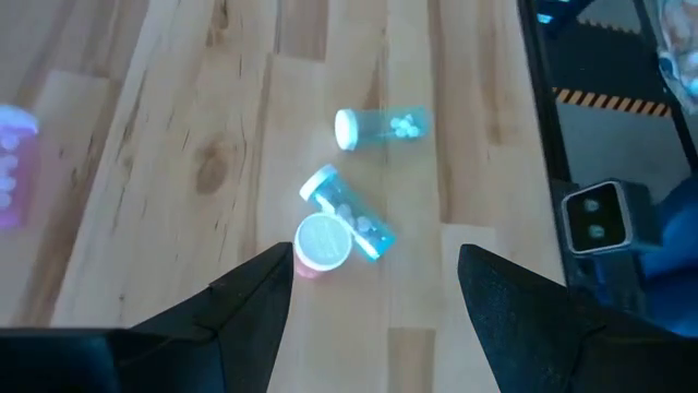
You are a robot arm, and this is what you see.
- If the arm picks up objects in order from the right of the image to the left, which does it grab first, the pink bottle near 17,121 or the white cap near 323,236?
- The white cap
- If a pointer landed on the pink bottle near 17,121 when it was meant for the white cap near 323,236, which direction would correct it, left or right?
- Right
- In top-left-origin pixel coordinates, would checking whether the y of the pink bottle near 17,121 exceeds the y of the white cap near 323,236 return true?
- No
